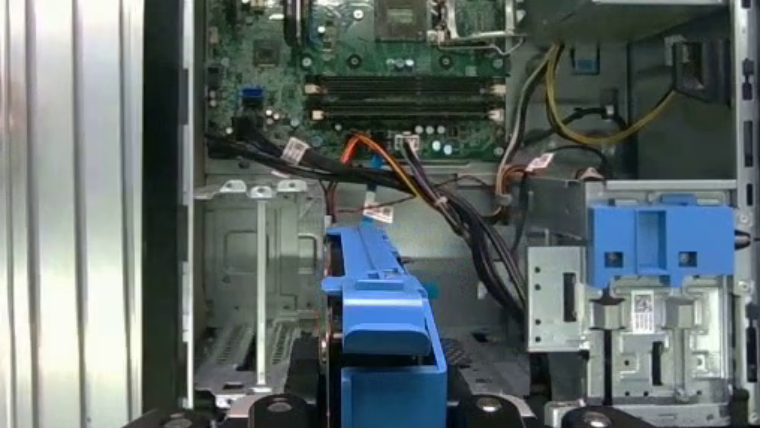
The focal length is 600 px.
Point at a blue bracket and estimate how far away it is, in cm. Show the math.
Location: (392, 400)
Edge pixels: (344, 363), (443, 353)
Apparent size = √((443 - 344)² + (363 - 353)²) = 100 px
True size ≈ 2.0 cm
Depth = focal length · true size / apparent size = 600 · 2.0 / 100 = 12.0 cm
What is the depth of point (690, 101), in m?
0.392
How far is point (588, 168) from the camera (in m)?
0.432
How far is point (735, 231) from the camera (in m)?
0.335
